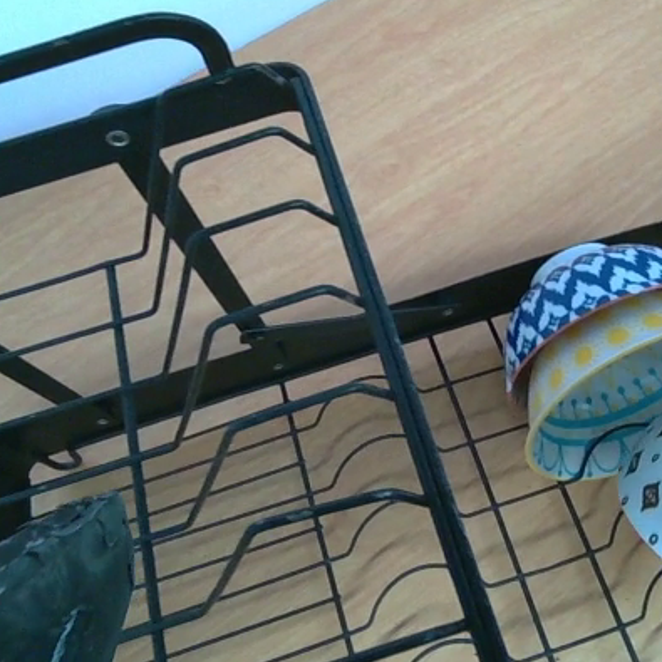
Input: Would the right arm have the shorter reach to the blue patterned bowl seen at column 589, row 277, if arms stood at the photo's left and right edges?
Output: yes
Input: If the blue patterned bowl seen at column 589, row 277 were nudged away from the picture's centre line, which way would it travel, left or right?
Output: right
